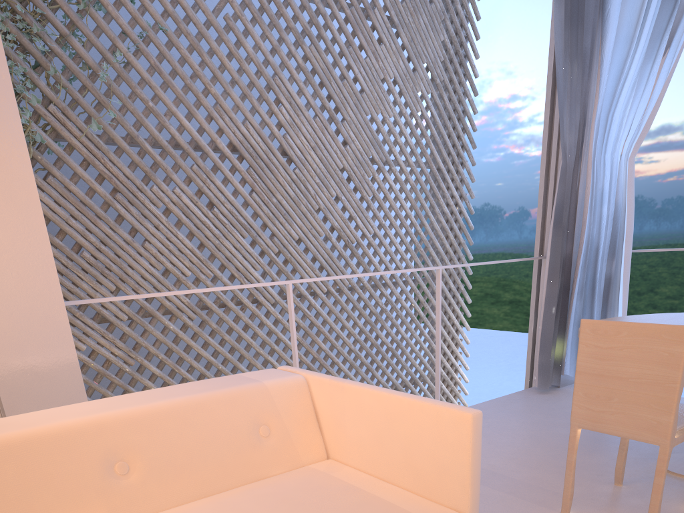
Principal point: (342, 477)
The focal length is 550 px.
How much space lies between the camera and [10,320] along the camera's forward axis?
3.30ft

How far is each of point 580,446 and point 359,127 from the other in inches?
110

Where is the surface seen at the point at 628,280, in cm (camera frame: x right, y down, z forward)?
(98, -68, 188)

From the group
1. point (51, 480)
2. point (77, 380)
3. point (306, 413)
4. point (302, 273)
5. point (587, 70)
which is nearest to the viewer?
point (51, 480)

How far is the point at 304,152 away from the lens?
315 centimetres

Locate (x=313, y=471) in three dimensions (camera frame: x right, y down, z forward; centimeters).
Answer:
(-5, -1, 93)

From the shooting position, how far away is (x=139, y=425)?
0.83 meters

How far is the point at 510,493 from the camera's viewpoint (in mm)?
1299

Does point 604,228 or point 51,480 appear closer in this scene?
point 51,480

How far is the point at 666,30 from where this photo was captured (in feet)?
5.26

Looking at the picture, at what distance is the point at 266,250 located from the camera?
123 inches

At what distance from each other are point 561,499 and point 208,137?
3939 mm

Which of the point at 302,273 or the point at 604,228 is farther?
the point at 302,273

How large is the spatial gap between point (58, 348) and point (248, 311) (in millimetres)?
3610

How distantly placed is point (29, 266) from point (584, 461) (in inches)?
52.7

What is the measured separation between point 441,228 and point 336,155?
1.26 m

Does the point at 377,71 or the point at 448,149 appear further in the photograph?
the point at 448,149

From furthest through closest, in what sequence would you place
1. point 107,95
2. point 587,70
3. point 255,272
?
point 255,272
point 107,95
point 587,70

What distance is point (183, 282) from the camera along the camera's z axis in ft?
9.33

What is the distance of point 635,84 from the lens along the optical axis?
1.71 m

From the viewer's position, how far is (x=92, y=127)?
2311 millimetres

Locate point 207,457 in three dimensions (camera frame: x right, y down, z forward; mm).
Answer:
(-216, -32, 881)

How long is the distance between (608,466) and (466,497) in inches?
32.7
